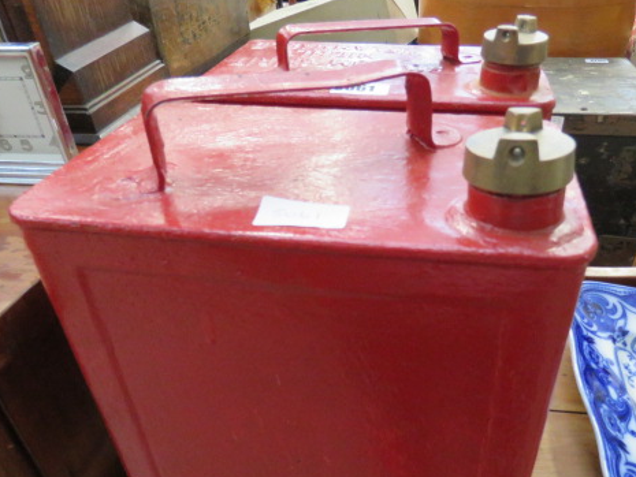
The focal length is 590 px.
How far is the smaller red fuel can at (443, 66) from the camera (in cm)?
56.8
